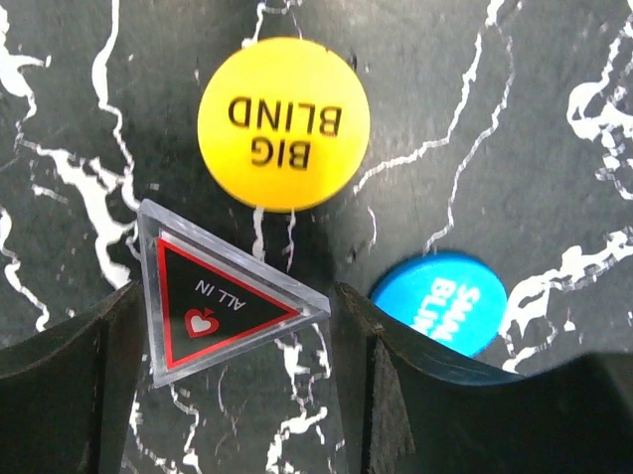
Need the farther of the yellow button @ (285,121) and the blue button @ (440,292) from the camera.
The blue button
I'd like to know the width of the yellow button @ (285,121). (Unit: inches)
2.0 inches
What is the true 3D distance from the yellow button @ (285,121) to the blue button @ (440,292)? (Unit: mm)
82 millimeters
